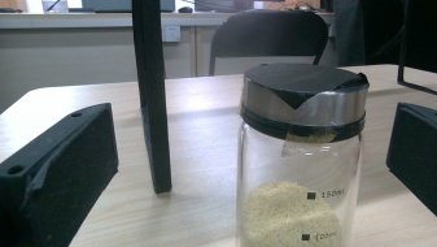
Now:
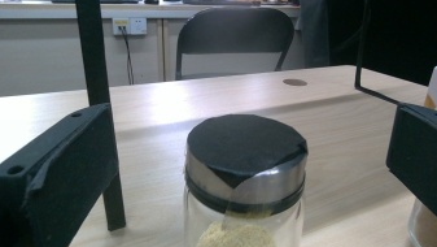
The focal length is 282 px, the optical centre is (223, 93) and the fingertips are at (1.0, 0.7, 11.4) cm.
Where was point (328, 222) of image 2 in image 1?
[380, 197]
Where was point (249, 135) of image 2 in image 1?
[306, 67]
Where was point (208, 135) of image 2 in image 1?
[265, 67]
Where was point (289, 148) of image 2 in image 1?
[349, 78]
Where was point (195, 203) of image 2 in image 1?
[250, 142]
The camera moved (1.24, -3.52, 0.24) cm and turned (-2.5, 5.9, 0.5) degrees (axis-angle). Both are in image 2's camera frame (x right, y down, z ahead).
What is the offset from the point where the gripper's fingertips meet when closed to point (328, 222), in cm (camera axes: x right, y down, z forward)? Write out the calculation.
Match in image 1: (380, 197)
Lens distortion: small
Corrected for the turn = (380, 197) rotated by (2.5, -5.9, -0.5) degrees = (343, 177)
Parallax in y = 177 − 222 = -45 px
Pixels from centre = 177 − 93 = 84 px
Depth = (focal length × move down − pixels from centre × move ahead) / parallax = (282 × (-3.52) − 84 × 0.24) / (-45) = (-992.64 − 20.16) / (-45) = -1012.8 / (-45) = 22.5 cm
Right of the camera = (x − centre x) × depth / focal length = (328 − 223) × 22.5 / 282 = 8.4 cm
Down from the camera = (y − centre y) × depth / focal length = (222 − 93) × 22.5 / 282 = 10.3 cm
Offset = (right, down, depth) − fingertips = (8.4, 10.3, 22.5) − (1.0, 0.7, 11.4) = (7.4, 9.6, 11.1) cm
Between the fingers? no
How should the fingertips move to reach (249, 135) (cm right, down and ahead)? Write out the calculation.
Match in image 1: (306, 67)
Lens distortion: small
Corrected for the turn = (306, 67) rotated by (2.5, -5.9, -0.5) degrees = (275, 55)
Parallax in y = 55 − 135 = -80 px
Pixels from centre = 55 − 93 = -38 px
Depth = (focal length × move down − pixels from centre × move ahead) / parallax = (282 × (-3.52) − (-38) × 0.24) / (-80) = (-992.64 − (-9.12)) / (-80) = -983.52 / (-80) = 12.3 cm
Right of the camera = (x − centre x) × depth / focal length = (249 − 223) × 12.3 / 282 = 1.1 cm
Down from the camera = (y − centre y) × depth / focal length = (135 − 93) × 12.3 / 282 = 1.8 cm
Offset = (right, down, depth) − fingertips = (1.1, 1.8, 12.3) − (1.0, 0.7, 11.4) = (0.1, 1.1, 0.9) cm
Between the fingers? maybe
